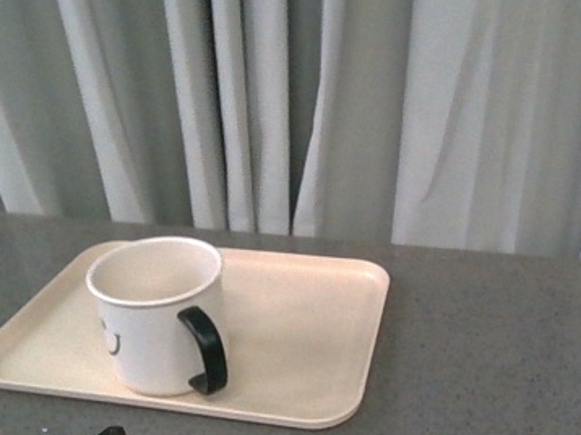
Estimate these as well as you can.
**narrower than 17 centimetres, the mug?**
Yes

